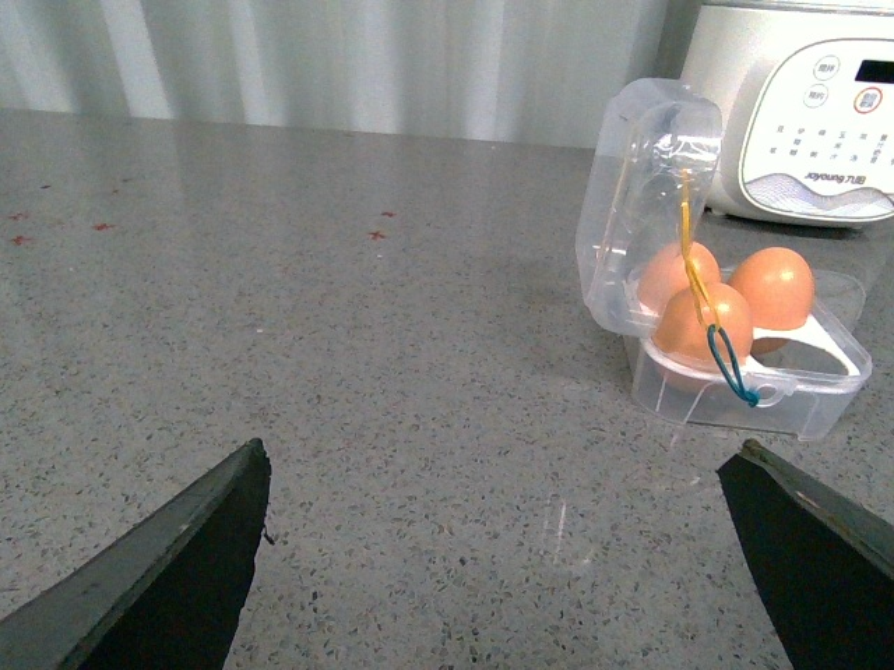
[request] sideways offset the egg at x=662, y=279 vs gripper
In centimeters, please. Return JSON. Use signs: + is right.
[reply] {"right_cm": 9.7}
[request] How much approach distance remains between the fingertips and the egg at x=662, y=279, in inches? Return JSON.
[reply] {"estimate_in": 6.8}
